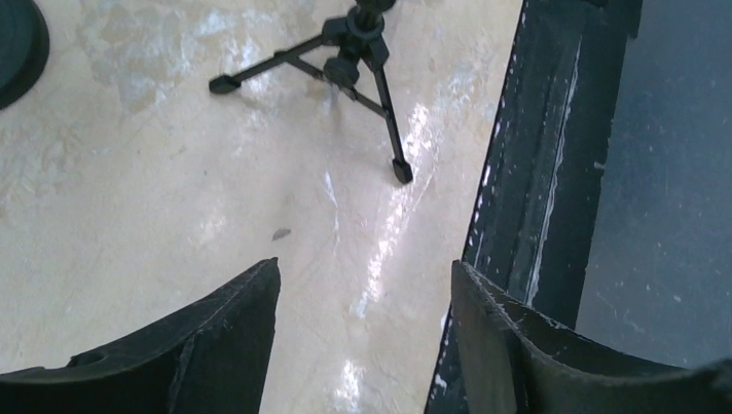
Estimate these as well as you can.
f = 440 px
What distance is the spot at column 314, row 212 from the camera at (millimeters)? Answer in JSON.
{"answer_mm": 333}
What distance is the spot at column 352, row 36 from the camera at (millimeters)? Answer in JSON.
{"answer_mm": 252}
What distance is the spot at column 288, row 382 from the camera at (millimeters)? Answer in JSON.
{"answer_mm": 312}
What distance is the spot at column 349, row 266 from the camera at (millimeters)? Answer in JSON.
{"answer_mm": 333}
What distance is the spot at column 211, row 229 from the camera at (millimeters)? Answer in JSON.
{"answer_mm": 314}
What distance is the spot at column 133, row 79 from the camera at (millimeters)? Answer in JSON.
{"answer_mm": 316}
